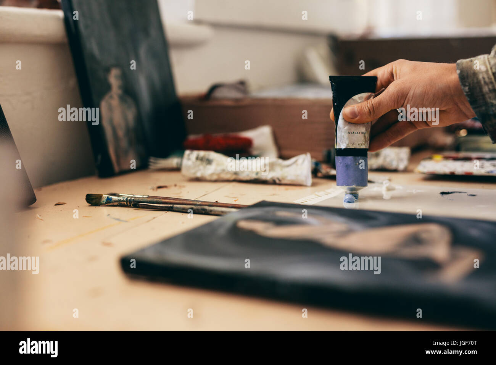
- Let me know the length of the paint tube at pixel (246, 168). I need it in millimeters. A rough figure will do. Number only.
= 170
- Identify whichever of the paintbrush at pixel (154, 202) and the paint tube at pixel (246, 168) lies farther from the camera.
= paint tube
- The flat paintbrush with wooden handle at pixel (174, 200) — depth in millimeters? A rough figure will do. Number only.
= 760
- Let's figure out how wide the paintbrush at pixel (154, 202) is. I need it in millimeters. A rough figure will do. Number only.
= 13
